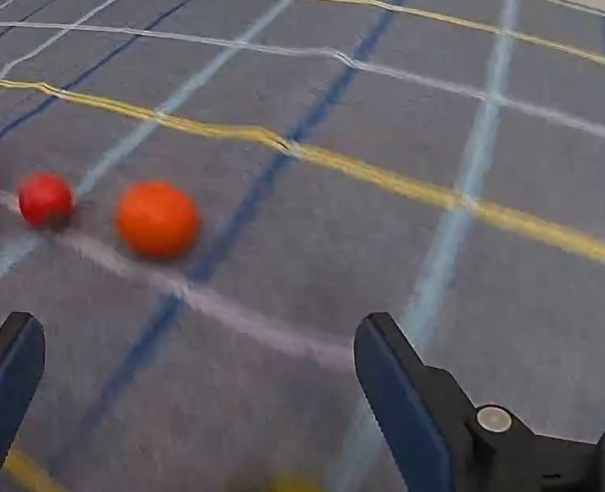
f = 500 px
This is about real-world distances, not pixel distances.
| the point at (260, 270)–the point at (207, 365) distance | 5 cm |
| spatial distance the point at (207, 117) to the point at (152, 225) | 12 cm |
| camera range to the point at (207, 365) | 20 cm |
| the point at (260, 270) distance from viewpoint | 23 cm |
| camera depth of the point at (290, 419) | 19 cm |
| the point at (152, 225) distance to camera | 22 cm |
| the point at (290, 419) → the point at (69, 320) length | 11 cm |
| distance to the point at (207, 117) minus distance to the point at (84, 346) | 11 cm |
